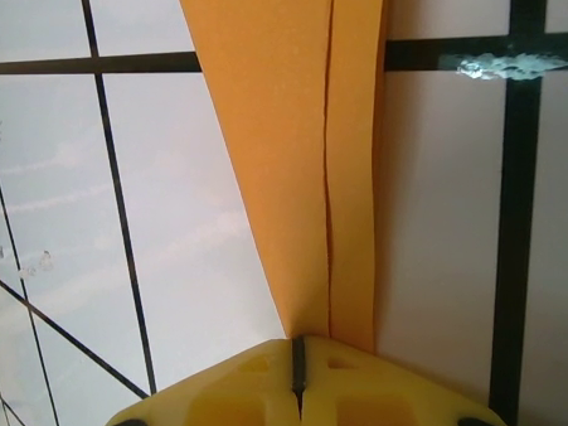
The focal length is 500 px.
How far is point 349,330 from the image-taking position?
0.280 ft

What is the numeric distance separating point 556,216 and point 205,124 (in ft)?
0.212

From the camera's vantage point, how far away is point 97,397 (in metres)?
0.190

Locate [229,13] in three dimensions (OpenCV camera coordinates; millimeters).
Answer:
(-8, -31, 76)

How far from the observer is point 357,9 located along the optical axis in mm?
65

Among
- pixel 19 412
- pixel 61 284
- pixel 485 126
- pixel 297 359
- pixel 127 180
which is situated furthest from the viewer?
pixel 19 412

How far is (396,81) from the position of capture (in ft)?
0.218

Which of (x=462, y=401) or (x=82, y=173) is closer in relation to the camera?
(x=462, y=401)

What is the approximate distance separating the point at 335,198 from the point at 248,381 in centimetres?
3.0

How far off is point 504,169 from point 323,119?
1.03 inches

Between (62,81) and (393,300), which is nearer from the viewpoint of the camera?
(393,300)

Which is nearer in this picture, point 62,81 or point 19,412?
point 62,81

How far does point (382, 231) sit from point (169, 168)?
0.182 ft

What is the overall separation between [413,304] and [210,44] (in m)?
0.053

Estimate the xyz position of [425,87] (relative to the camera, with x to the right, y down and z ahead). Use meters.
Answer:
(0.018, -0.016, 0.064)

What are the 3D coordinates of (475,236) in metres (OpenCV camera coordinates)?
(0.025, 0.003, 0.066)

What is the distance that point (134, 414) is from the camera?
68mm

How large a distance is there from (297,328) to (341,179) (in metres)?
0.031

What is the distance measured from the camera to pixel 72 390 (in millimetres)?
210

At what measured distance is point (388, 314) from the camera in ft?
0.263

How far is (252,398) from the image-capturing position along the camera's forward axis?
72 millimetres

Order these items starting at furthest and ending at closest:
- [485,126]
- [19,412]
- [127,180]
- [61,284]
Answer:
[19,412] → [61,284] → [127,180] → [485,126]

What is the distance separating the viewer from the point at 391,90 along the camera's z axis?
6.7 centimetres
